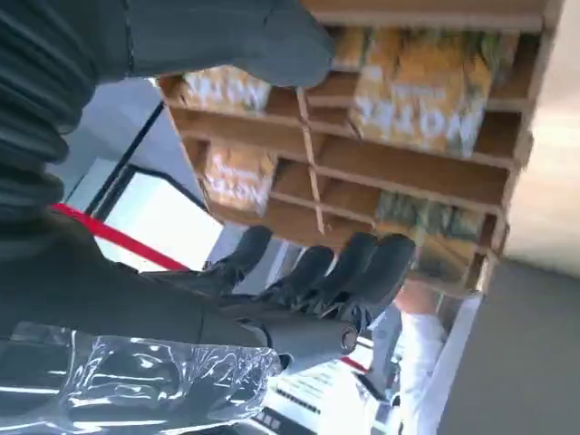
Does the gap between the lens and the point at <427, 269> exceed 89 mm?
Yes
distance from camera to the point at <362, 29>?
17.8 cm
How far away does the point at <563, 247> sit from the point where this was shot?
39.3 cm
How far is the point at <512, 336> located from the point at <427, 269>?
28.1 cm
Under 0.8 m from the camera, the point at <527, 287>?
Yes
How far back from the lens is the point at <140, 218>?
369.6 cm
